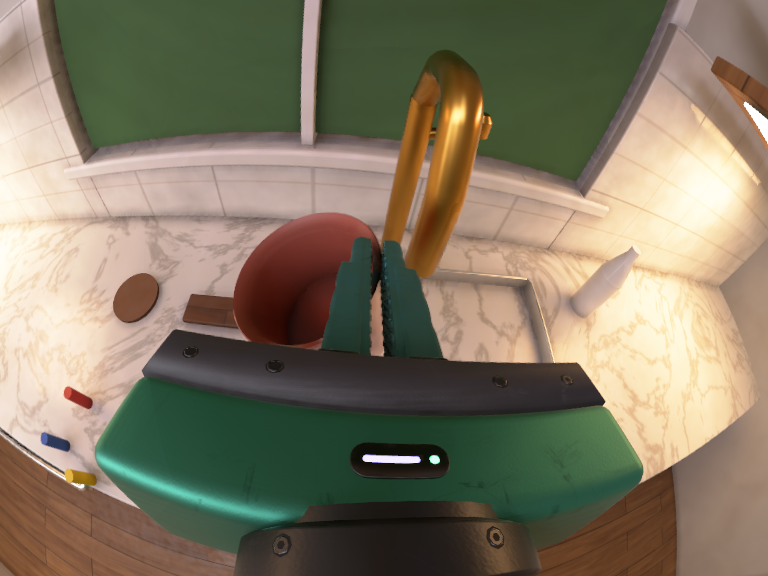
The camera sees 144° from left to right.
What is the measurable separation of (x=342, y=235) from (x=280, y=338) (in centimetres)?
10.2

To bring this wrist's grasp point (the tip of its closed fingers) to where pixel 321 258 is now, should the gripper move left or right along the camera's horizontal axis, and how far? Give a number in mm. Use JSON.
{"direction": "left", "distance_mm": 51}

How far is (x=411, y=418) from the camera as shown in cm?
6.2

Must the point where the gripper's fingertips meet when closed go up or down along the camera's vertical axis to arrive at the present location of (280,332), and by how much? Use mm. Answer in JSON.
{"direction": "down", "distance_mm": 61}

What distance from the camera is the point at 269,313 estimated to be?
0.808 ft

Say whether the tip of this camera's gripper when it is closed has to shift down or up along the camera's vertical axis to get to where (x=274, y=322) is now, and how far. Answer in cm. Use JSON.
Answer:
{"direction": "down", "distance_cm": 5.2}

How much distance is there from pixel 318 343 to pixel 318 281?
0.416 ft

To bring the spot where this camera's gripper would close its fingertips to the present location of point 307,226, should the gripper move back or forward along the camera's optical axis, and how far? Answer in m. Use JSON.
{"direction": "forward", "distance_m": 0.030}

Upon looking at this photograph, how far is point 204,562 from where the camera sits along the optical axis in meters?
0.767

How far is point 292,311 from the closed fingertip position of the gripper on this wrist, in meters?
0.118

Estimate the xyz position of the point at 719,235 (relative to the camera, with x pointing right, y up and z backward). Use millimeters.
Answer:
(1255, 196, -634)

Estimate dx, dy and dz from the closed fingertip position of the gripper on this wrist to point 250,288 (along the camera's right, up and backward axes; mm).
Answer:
(-98, -23, -17)

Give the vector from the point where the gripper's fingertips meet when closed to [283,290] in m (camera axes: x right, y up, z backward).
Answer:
(-0.085, -0.024, -0.059)

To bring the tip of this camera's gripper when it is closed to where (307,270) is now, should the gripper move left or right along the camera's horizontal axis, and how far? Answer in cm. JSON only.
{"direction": "left", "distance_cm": 6.5}

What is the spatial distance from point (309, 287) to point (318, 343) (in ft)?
0.413

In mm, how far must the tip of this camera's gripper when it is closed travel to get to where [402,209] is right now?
242

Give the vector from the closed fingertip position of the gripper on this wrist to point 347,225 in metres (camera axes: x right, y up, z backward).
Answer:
(-0.022, 0.025, -0.018)

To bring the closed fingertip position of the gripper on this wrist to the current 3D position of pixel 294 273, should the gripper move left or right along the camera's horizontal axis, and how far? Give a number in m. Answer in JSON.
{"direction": "left", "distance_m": 0.075}

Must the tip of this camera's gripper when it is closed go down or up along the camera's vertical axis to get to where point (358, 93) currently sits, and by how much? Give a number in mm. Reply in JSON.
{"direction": "up", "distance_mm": 322}

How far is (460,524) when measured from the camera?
0.113 ft
